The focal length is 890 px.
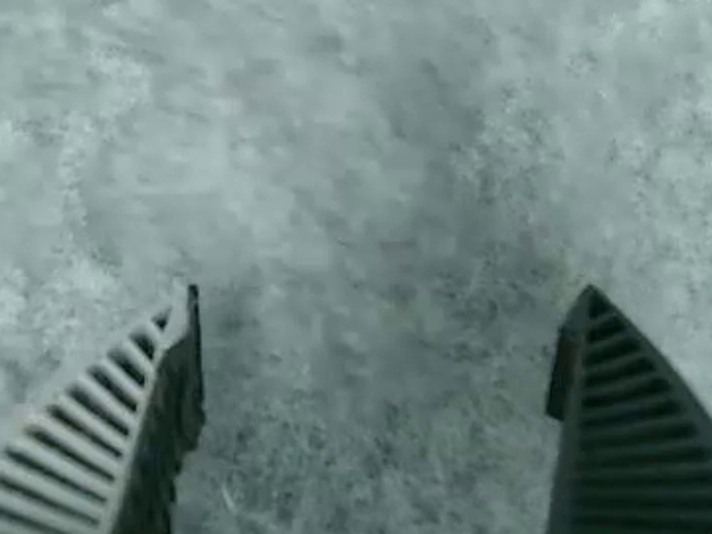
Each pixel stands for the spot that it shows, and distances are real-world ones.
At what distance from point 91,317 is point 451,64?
0.228 feet

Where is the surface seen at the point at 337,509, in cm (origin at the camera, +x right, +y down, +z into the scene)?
(-0.3, 3.9, 14.7)

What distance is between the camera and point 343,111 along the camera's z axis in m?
0.140

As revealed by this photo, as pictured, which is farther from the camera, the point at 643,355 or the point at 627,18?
the point at 627,18

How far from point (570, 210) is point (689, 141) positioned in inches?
1.03

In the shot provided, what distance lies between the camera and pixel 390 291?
5.75 inches

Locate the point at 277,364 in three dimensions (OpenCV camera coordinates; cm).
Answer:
(-1.2, 1.5, 14.1)

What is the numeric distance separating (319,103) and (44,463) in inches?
2.78

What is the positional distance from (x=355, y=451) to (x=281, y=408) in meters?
0.015

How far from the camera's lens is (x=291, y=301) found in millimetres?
141

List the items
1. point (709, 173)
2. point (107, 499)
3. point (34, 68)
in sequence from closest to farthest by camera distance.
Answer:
point (107, 499) → point (34, 68) → point (709, 173)

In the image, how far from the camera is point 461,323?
15.1 cm

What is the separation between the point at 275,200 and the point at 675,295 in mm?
75

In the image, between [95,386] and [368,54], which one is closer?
[95,386]

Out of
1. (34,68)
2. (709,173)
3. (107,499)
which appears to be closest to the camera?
(107,499)

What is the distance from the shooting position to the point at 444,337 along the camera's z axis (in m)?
0.150

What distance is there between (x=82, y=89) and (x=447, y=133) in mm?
58

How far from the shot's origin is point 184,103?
0.434 ft

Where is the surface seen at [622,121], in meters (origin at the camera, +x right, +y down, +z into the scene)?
(0.046, -0.025, 0.156)

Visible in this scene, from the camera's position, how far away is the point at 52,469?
3.70 inches

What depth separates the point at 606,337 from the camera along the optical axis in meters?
0.114

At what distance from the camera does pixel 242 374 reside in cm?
13.9

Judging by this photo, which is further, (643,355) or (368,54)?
(368,54)
